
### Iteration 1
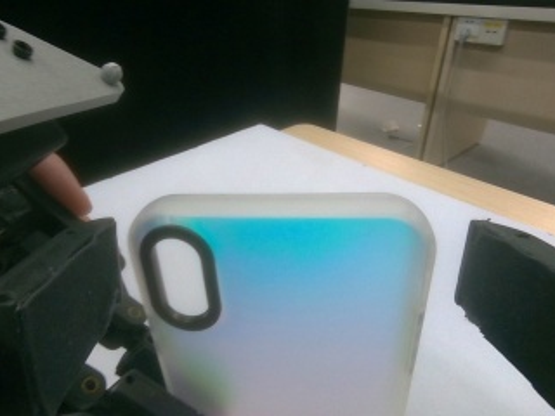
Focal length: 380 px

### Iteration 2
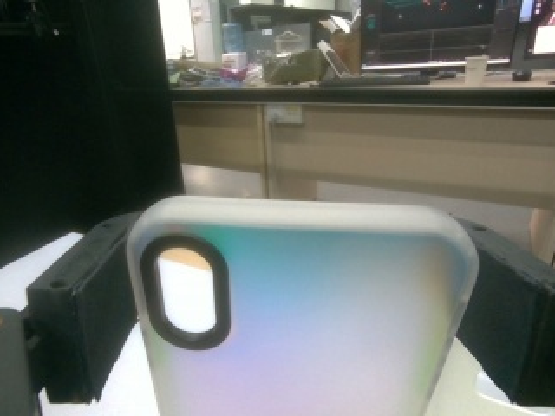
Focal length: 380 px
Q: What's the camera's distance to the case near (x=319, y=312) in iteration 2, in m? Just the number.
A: 0.08
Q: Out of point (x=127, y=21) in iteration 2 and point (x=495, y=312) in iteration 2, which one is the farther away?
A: point (x=127, y=21) in iteration 2
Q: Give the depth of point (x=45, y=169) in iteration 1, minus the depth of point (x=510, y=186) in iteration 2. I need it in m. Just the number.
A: -1.31
